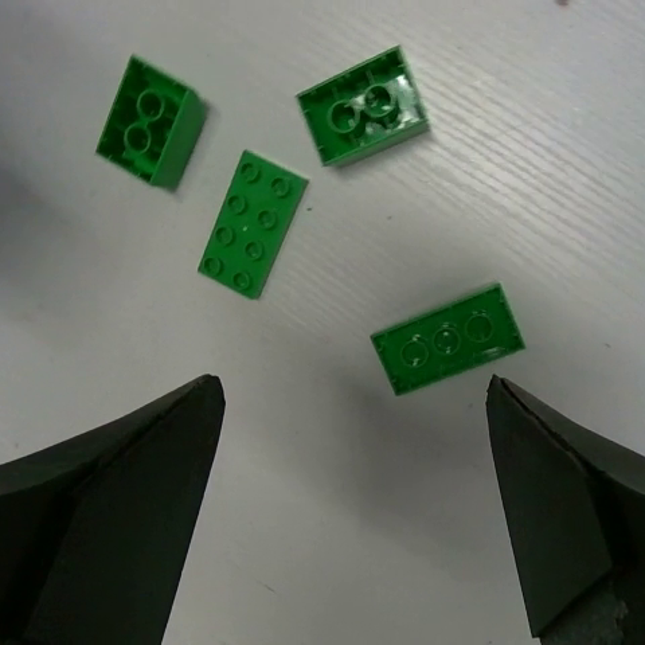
**Question:** Gripper needs clearance from the green brick @ x=264, y=195. Right or left?
**Answer:** right

**Question:** Tell me whether the green lego @ x=368, y=108 is left or right of the green brick @ x=264, y=195 in the image.
**Answer:** right

